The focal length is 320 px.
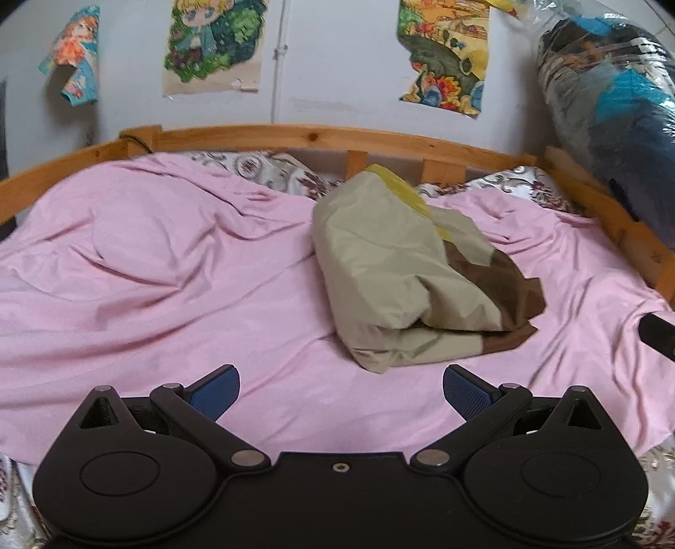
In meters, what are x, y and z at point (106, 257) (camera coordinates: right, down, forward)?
(-0.267, -0.044, 0.297)

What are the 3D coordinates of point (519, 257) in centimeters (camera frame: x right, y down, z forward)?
(33.7, -7.1, 52.7)

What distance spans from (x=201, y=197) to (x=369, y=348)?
1.135ft

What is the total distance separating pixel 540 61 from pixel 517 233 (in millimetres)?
560

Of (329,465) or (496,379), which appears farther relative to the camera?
(496,379)

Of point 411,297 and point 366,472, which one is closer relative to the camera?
point 366,472

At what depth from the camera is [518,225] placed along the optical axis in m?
0.554

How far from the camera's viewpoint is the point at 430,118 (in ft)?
2.398

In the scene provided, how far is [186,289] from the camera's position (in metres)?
0.367

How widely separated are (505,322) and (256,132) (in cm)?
64.3

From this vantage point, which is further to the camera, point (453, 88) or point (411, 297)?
point (453, 88)

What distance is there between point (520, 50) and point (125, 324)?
1106mm

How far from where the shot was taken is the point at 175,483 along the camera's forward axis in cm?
5.0

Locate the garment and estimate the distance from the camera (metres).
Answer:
(396, 270), 0.318 metres

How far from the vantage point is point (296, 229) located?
0.559 m

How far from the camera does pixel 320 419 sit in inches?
10.64

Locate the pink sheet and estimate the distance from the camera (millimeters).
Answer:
[148, 275], 323 millimeters

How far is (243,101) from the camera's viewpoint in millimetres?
666

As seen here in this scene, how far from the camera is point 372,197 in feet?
1.430
